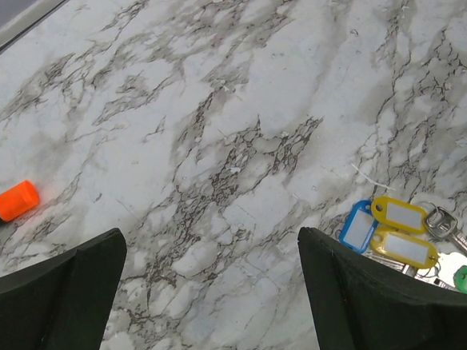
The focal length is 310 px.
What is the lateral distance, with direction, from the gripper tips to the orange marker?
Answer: left: 7.0 inches
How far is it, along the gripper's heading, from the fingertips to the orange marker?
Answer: 3.8 inches
